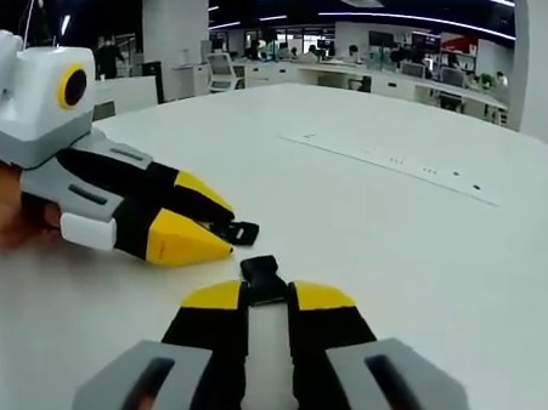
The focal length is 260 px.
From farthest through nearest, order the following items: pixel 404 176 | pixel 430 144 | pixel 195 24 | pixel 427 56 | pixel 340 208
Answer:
1. pixel 195 24
2. pixel 427 56
3. pixel 430 144
4. pixel 404 176
5. pixel 340 208

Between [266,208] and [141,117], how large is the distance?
0.46m

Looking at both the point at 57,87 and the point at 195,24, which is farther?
the point at 195,24

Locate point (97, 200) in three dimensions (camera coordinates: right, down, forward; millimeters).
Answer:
(-104, 1, 126)

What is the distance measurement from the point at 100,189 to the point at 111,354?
9.6 centimetres

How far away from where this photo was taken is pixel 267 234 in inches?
6.97

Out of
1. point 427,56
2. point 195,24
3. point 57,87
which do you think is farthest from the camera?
point 195,24

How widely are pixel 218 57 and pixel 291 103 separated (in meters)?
2.79

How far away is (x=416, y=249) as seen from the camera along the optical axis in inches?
6.22

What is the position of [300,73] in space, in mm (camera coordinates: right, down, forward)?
(282, -1349, 2388)

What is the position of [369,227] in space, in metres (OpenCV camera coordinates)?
(0.071, 0.018, 0.181)

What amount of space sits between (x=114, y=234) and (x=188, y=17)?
498.0cm

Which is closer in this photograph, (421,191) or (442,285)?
(442,285)

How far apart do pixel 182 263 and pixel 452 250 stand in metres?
0.18

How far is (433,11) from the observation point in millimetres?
3265

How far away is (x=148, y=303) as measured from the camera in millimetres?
123

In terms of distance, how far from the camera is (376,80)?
1.82 m

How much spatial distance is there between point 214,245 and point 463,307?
15.5cm

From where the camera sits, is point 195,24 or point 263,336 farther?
point 195,24

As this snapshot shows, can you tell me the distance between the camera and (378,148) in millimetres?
315

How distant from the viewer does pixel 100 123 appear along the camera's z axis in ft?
1.58

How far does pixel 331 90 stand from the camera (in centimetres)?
77.9

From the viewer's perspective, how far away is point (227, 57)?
2.65 m
